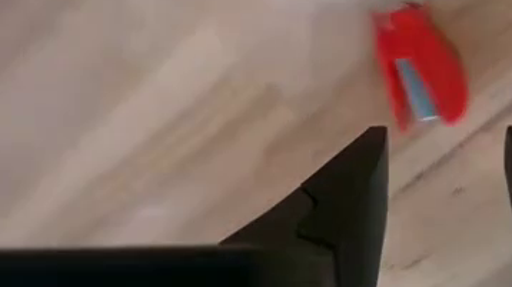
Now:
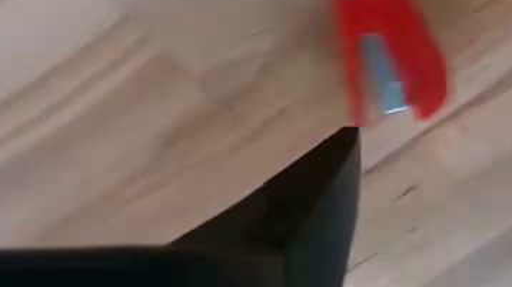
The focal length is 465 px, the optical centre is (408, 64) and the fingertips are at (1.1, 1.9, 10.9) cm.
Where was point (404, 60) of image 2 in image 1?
[429, 77]
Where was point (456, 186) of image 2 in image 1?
[495, 188]
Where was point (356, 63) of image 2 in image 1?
[396, 82]
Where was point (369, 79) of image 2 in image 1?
[406, 94]
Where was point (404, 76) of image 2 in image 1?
[431, 90]
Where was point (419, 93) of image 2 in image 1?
[445, 103]
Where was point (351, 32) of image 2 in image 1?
[389, 58]
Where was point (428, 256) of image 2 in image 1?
[479, 254]
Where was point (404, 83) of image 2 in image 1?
[432, 96]
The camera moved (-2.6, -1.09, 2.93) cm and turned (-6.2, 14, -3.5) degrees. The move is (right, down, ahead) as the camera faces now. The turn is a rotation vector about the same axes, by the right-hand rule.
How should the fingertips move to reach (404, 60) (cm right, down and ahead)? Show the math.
In image 1: (429, 77)
Lens distortion: small
With the camera's turn undone = (429, 77) rotated by (6.2, -14, 3.5) degrees = (315, 24)
Shift in x = 315 - 404 = -89 px
Pixels from centre = 315 - 408 = -93 px
Depth = (focal length * move right - pixels from centre * move ahead) / shift = (465 * (-2.6) - (-93) * 2.93) / (-89) = (-1209 - (-272.49)) / (-89) = -936.51 / (-89) = 10.5 cm
Right of the camera = (x - centre x) * depth / focal length = (404 - 408) * 10.5 / 465 = -0.1 cm
Down from the camera = (y - centre y) * depth / focal length = (60 - 64) * 10.5 / 465 = -0.1 cm
Offset = (right, down, depth) - fingertips = (-0.1, -0.1, 10.5) - (1.1, 1.9, 10.9) = (-1.2, -2.0, -0.4) cm
Between the fingers? no
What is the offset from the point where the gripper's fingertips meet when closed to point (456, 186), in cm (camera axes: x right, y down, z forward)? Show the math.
In image 1: (495, 188)
Lens distortion: small
With the camera's turn undone = (495, 188) rotated by (6.2, -14, 3.5) degrees = (374, 135)
Shift in x = 374 - 456 = -82 px
Pixels from centre = 374 - 408 = -34 px
Depth = (focal length * move right - pixels from centre * move ahead) / shift = (465 * (-2.6) - (-34) * 2.93) / (-82) = (-1209 - (-99.62)) / (-82) = -1109.38 / (-82) = 13.5 cm
Right of the camera = (x - centre x) * depth / focal length = (456 - 408) * 13.5 / 465 = 1.4 cm
Down from the camera = (y - centre y) * depth / focal length = (186 - 64) * 13.5 / 465 = 3.5 cm
Offset = (right, down, depth) - fingertips = (1.4, 3.5, 13.5) - (1.1, 1.9, 10.9) = (0.3, 1.6, 2.6) cm
Between the fingers? no
